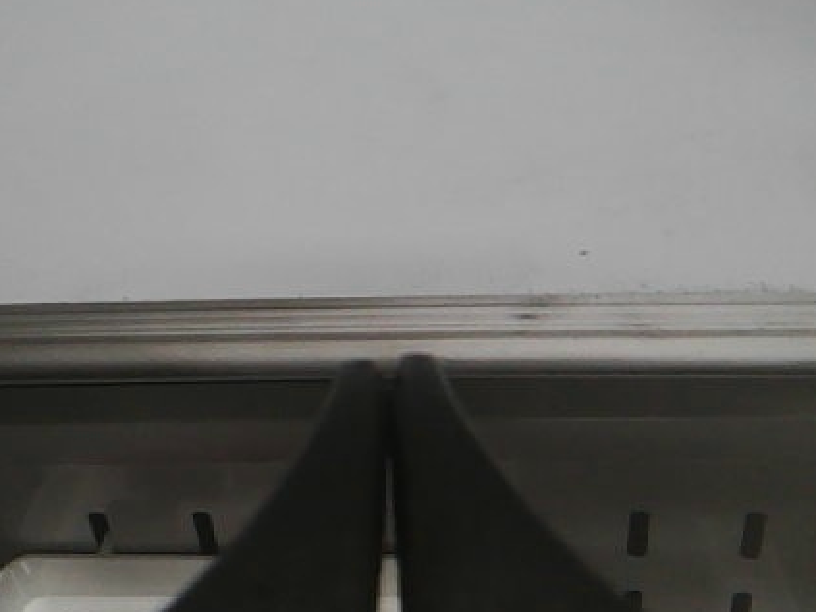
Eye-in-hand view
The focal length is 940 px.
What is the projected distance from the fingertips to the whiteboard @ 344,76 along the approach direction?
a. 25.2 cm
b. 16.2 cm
b
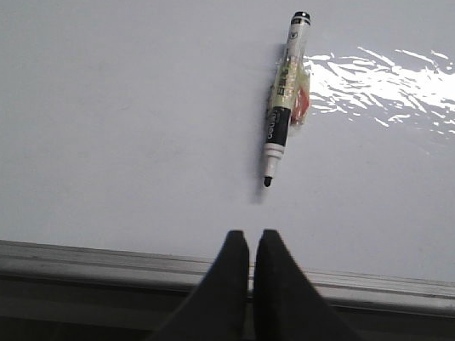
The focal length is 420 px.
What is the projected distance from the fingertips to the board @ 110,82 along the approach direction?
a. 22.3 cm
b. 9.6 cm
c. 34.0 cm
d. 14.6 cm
a
